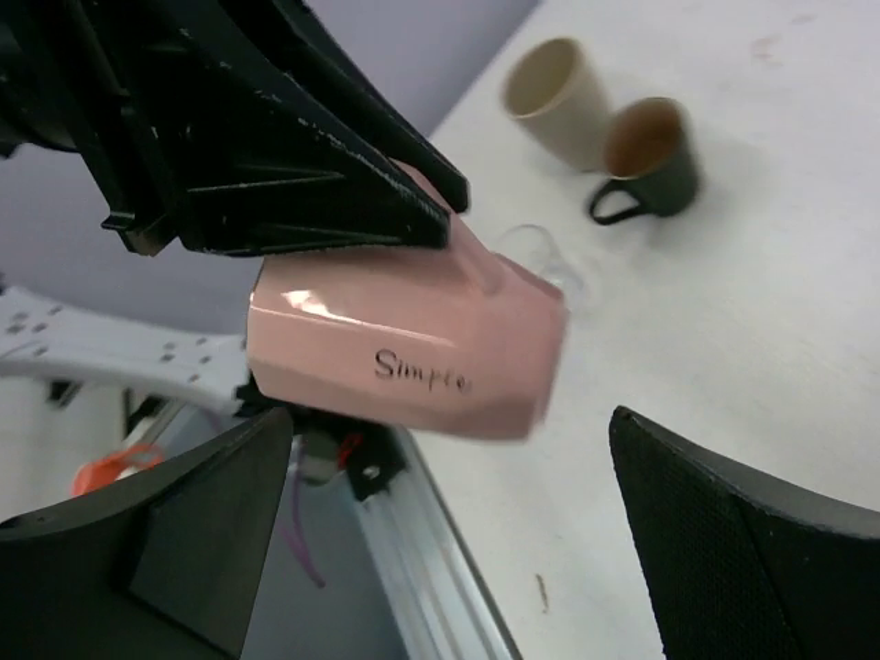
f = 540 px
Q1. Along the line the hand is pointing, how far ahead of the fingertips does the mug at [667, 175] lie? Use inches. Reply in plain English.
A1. The mug at [667, 175]: 10.2 inches.

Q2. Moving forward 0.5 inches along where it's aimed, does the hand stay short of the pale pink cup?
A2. yes

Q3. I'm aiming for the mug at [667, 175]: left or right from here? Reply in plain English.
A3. The mug at [667, 175]? right.

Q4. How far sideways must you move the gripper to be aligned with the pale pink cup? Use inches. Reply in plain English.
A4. Estimate: 0.2 inches left.

